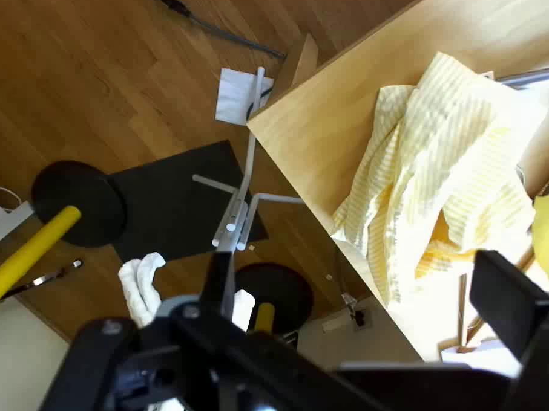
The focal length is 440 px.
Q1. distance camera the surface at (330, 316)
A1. About 174.5 centimetres

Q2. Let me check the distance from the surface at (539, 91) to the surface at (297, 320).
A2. About 134.7 centimetres

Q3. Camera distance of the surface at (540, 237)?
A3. About 58.9 centimetres

